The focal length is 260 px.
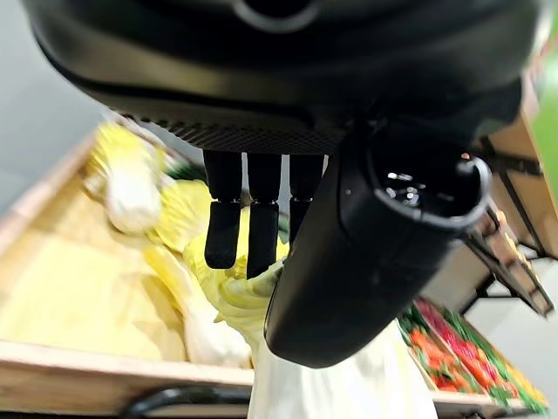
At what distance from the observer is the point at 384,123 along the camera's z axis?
5.1 centimetres

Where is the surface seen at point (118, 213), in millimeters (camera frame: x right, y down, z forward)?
(-243, -9, 365)

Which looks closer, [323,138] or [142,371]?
[323,138]

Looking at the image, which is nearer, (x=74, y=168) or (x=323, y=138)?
(x=323, y=138)

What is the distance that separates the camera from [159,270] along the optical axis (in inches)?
12.49

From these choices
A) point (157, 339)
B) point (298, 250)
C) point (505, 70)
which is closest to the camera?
point (505, 70)

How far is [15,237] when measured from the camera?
234mm

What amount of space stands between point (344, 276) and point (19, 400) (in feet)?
0.869

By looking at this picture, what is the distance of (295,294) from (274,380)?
61mm

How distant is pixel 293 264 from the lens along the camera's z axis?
0.242ft

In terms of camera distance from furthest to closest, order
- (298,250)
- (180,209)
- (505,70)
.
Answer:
(180,209), (298,250), (505,70)

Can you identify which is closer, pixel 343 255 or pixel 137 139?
pixel 343 255

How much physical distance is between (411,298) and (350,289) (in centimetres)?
1.5

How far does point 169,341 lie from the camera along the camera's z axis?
28.6 centimetres

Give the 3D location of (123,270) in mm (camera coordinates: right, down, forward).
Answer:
(-212, 62, 328)

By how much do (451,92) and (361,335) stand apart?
0.196 ft

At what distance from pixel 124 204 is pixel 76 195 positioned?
67 mm

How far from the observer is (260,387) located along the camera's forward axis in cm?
11.4

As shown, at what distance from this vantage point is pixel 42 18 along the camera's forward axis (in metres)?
0.041

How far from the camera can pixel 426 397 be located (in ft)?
0.399

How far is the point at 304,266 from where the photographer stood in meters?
0.066

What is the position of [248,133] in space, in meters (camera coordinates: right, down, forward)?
(-0.013, -0.024, 0.073)

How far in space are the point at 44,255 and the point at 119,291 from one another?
8.1 centimetres
